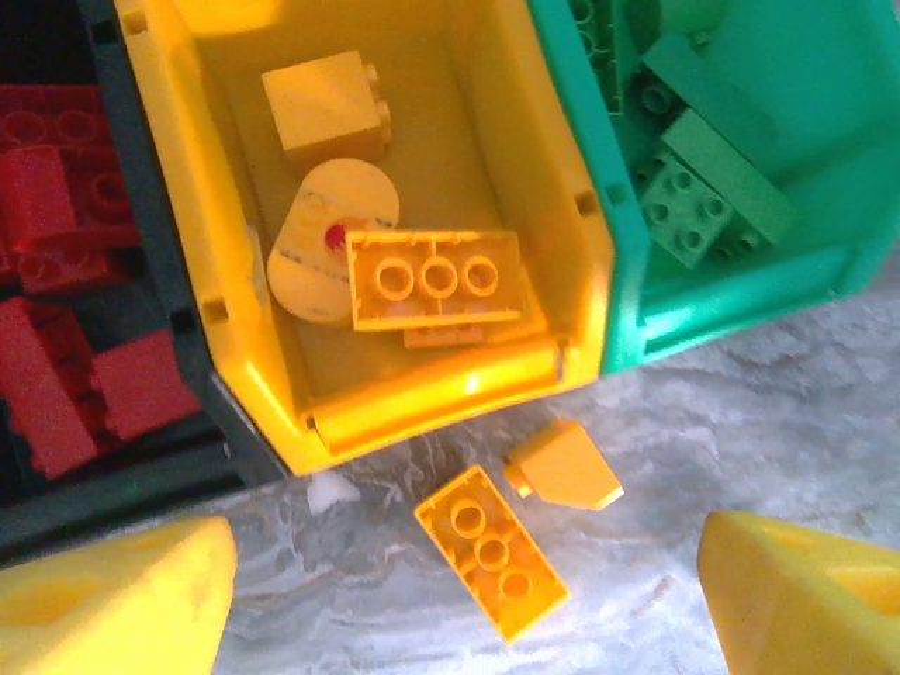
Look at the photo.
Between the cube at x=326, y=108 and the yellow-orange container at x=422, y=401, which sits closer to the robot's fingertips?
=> the yellow-orange container
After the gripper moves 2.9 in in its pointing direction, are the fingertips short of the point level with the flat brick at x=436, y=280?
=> yes
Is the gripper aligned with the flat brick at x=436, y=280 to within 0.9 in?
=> yes
